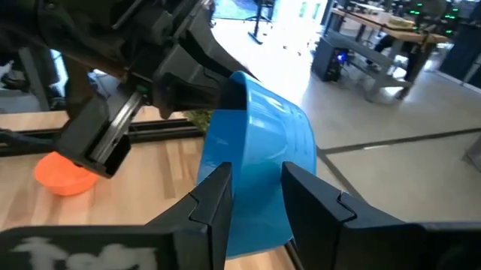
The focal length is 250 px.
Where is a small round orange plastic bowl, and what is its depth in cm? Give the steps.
Pixel: (64, 177)
Edges: (37, 163), (86, 190)
Size in the image = √((86 - 37)² + (190 - 163)²) = 56 px
Physical size ≈ 11.1 cm
Distance from the camera = focal length · physical size / size in the image = 250 · 11.1 / 56 = 49.6 cm
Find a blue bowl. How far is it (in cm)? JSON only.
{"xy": [259, 137], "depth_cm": 10.8}
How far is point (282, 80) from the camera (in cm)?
327.2
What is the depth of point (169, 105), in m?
0.178
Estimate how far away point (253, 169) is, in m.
0.104
